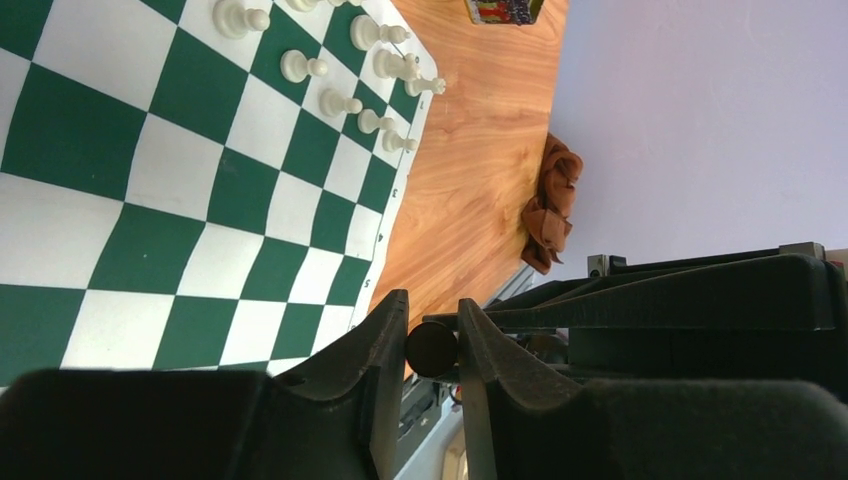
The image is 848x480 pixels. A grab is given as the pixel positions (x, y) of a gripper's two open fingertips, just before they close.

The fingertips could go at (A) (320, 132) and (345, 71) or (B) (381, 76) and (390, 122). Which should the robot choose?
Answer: A

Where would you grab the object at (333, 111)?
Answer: [[327, 77], [341, 130]]

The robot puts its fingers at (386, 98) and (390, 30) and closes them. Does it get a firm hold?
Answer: Yes

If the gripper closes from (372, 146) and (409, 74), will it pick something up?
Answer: No

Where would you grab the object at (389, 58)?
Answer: [[374, 98], [403, 32]]

